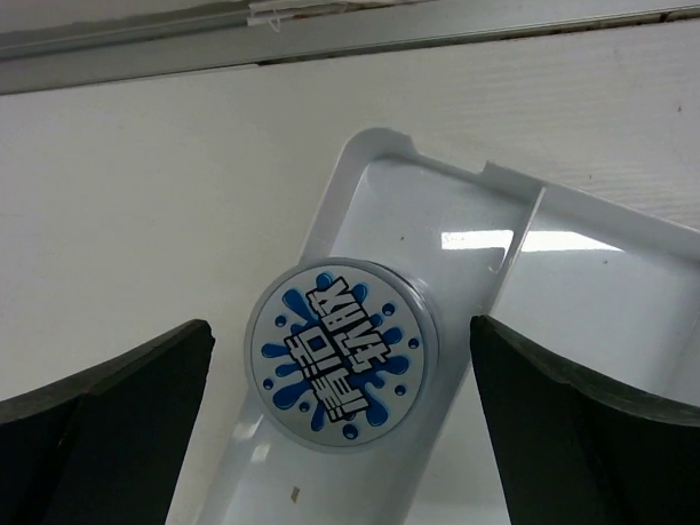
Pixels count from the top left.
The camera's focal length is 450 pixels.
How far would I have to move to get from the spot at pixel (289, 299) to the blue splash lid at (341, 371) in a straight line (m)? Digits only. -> 0.029
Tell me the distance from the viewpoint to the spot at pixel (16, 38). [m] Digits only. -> 0.276
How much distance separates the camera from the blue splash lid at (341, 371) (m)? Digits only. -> 0.145
